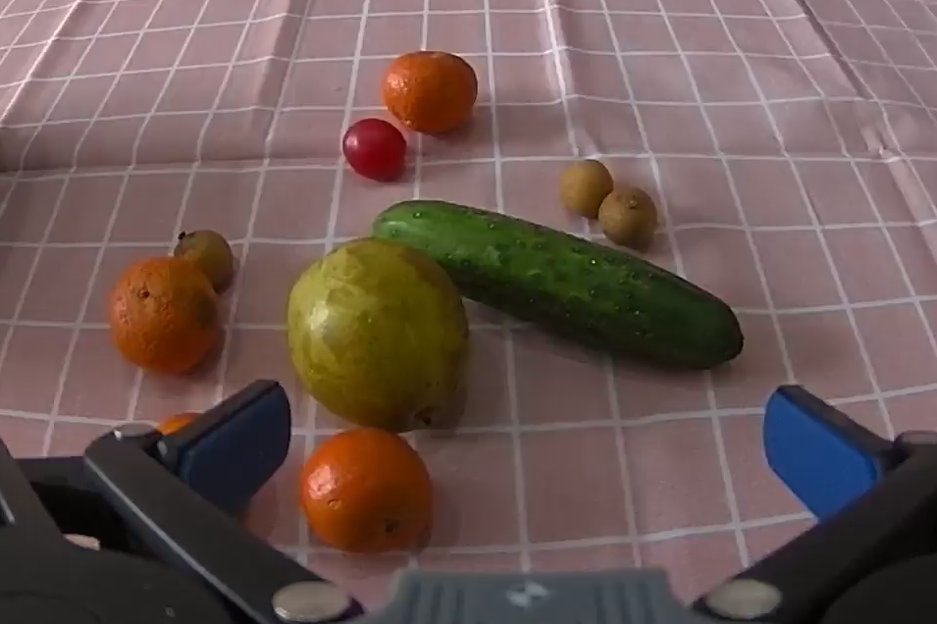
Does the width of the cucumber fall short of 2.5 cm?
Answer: no
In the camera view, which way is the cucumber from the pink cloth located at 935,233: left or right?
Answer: left
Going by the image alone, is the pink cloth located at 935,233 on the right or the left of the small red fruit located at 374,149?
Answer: right
